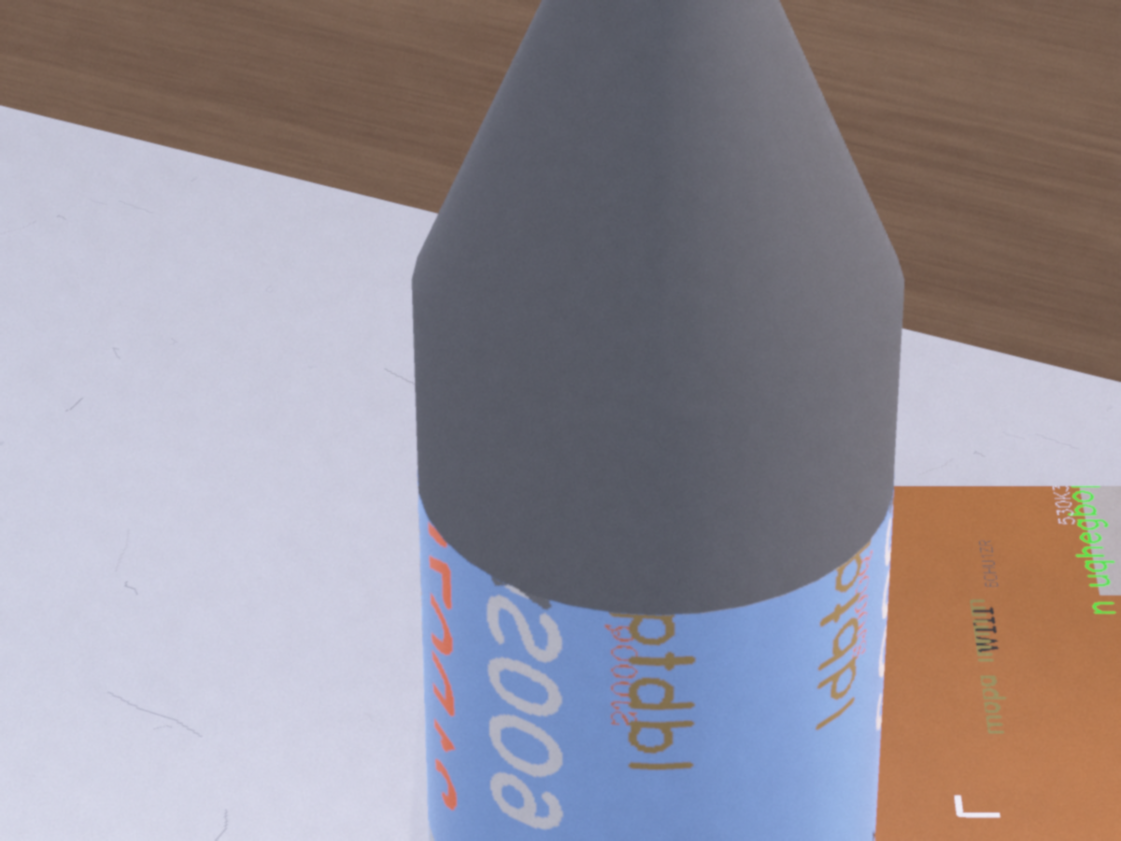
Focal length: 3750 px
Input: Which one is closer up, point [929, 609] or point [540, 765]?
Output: Point [540, 765]
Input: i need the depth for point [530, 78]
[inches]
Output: 21.6 inches
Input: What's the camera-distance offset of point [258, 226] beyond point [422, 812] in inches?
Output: 7.5 inches
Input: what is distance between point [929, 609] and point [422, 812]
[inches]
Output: 4.8 inches
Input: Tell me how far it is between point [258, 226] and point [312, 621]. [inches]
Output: 6.6 inches
